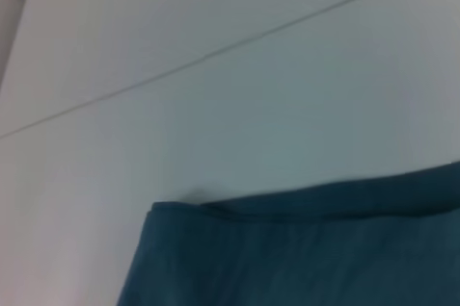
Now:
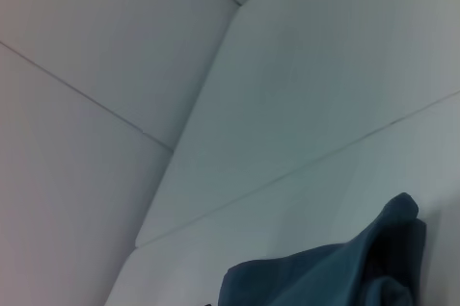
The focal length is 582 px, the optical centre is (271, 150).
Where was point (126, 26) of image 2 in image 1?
out of view
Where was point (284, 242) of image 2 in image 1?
[248, 158]
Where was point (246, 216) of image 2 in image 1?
[168, 110]
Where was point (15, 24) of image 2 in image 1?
out of view
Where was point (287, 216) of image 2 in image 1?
[244, 115]
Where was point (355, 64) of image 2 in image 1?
out of view
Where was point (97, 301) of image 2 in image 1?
out of view
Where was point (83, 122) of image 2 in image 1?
out of view
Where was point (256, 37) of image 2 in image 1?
out of view
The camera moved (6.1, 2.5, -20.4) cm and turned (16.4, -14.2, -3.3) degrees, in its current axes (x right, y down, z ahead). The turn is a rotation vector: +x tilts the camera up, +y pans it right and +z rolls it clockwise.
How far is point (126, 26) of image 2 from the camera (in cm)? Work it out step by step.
Match in image 1: out of view, so can't triangulate
Estimated depth ≈ 112.7 cm
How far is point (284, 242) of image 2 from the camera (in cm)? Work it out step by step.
Match in image 1: (248, 158)
Lens distortion: small
Without the rotation = (248, 158) rotated by (-16.4, 14.2, 3.3) degrees = (392, 336)
Shift in x = 392 - 284 = 108 px
Pixels from centre = 392 - 271 = 121 px
Depth = (focal length × move right - pixels from centre × move ahead) / shift = (582 × 6.1 - 121 × (-20.4)) / 108 = (3550.2 - (-2468.4)) / 108 = 6018.6 / 108 = 55.7 cm
